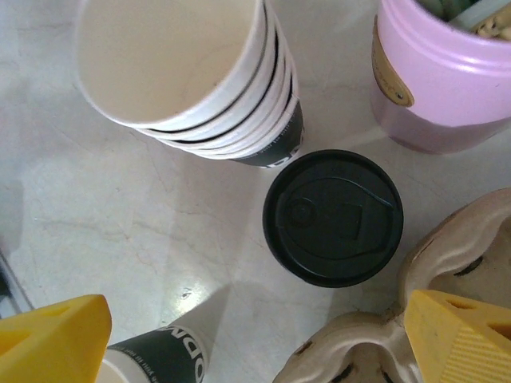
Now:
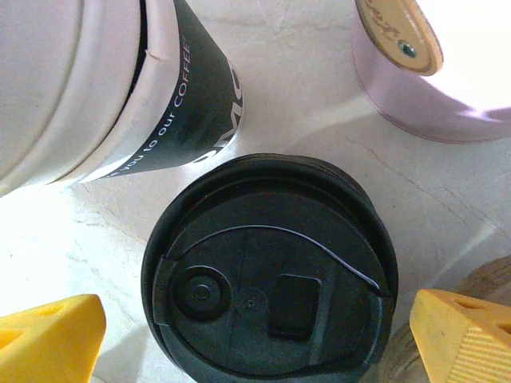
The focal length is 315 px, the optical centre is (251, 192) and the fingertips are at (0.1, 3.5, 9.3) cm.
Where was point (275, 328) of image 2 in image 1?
[340, 233]
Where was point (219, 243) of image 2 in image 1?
[310, 186]
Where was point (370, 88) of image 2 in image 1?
[383, 122]
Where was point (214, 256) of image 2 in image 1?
[308, 192]
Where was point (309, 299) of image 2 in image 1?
[356, 218]
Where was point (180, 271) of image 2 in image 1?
[291, 200]
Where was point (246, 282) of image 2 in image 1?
[324, 206]
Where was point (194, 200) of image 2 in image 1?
[293, 170]
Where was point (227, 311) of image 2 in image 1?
[315, 222]
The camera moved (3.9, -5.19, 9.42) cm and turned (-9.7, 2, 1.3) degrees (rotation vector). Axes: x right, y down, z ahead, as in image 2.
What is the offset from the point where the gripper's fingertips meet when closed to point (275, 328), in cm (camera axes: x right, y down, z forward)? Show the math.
In image 1: (340, 233)
Lens distortion: small
Corrected for the turn = (340, 233) rotated by (9.7, -2, -1.3) degrees = (328, 177)
Parallax in y = 177 - 328 = -151 px
Pixels from centre = 177 - 192 = -15 px
Depth = (focal length × move down - pixels from centre × move ahead) / parallax = (315 × (-5.19) - (-15) × 9.42) / (-151) = (-1634.85 - (-141.3)) / (-151) = -1493.55 / (-151) = 9.9 cm
Right of the camera = (x - centre x) × depth / focal length = (275 - 251) × 9.9 / 315 = 0.8 cm
Down from the camera = (y - centre y) × depth / focal length = (328 - 192) × 9.9 / 315 = 4.3 cm
Offset = (right, down, depth) - fingertips = (0.8, 4.3, 9.9) - (0.1, 3.5, 9.3) = (0.7, 0.8, 0.6) cm
Between the fingers? yes
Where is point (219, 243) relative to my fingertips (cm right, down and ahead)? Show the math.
In image 1: (310, 186)
Lens distortion: small
Corrected for the turn = (310, 186) rotated by (9.7, -2, -1.3) degrees = (299, 131)
Parallax in y = 131 - 243 = -112 px
Pixels from centre = 131 - 192 = -61 px
Depth = (focal length × move down - pixels from centre × move ahead) / parallax = (315 × (-5.19) - (-61) × 9.42) / (-112) = (-1634.85 - (-574.62)) / (-112) = -1060.23 / (-112) = 9.5 cm
Right of the camera = (x - centre x) × depth / focal length = (219 - 251) × 9.5 / 315 = -1.0 cm
Down from the camera = (y - centre y) × depth / focal length = (243 - 192) × 9.5 / 315 = 1.5 cm
Offset = (right, down, depth) - fingertips = (-1.0, 1.5, 9.5) - (0.1, 3.5, 9.3) = (-1.1, -2.0, 0.2) cm
Between the fingers? maybe
